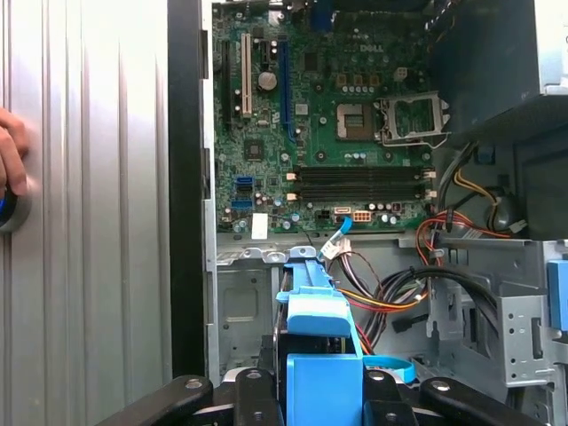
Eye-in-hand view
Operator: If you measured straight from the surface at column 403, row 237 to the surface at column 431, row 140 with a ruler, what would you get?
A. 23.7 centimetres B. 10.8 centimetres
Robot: B. 10.8 centimetres
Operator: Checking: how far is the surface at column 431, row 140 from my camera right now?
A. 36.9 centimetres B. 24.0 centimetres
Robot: A. 36.9 centimetres
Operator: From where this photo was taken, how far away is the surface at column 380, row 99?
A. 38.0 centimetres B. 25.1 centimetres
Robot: A. 38.0 centimetres
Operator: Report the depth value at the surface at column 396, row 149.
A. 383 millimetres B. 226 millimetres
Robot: A. 383 millimetres
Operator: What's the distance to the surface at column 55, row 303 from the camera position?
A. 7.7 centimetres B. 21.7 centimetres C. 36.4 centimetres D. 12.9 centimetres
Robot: C. 36.4 centimetres
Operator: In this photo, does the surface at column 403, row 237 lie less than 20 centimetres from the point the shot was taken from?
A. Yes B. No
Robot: B. No
